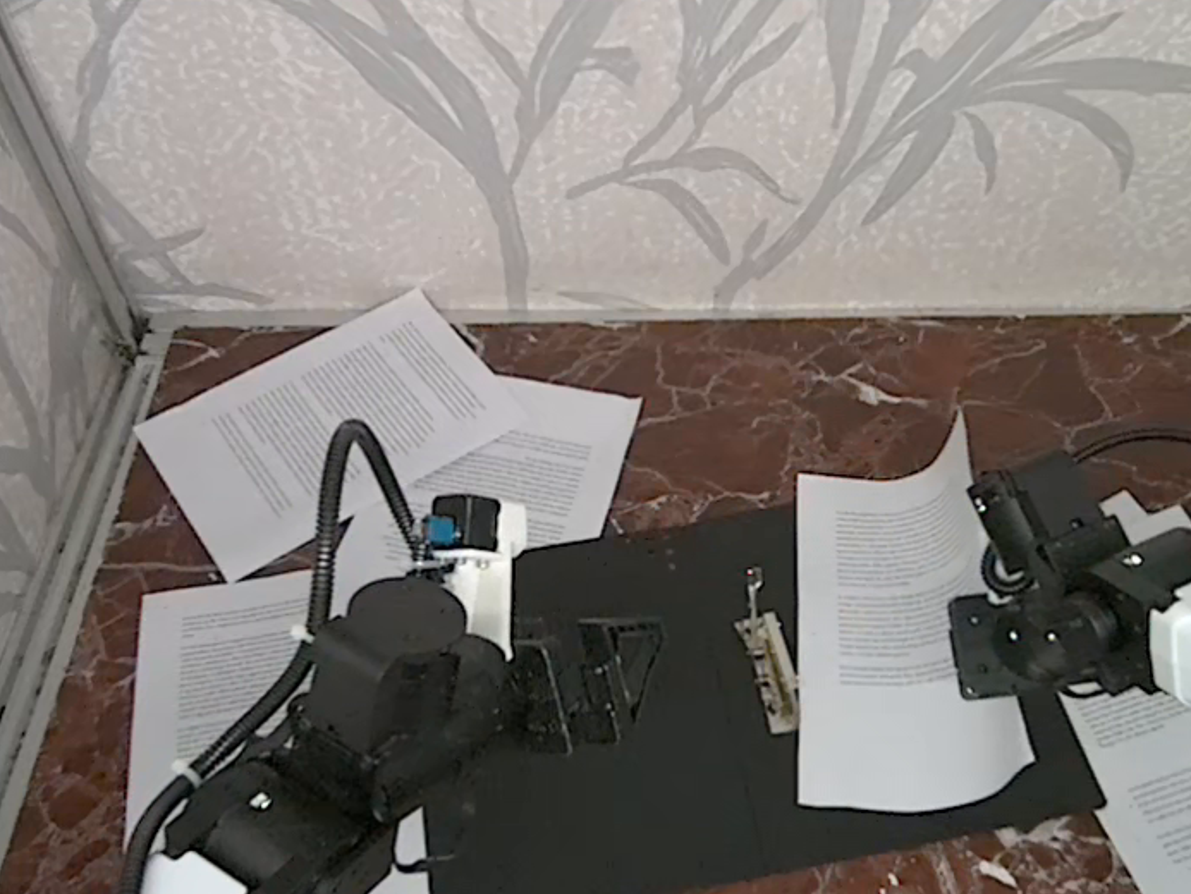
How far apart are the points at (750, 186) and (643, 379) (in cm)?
20.4
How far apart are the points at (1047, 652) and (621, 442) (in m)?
0.496
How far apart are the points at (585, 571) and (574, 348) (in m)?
0.246
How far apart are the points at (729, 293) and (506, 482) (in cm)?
31.3
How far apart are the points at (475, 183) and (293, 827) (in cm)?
70.9
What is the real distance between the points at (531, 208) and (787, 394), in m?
0.296
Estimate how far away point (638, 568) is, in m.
1.067
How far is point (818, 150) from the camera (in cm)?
114.0
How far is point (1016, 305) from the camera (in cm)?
128.1
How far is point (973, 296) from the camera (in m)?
1.272
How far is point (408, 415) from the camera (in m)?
1.158
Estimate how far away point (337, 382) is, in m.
1.191
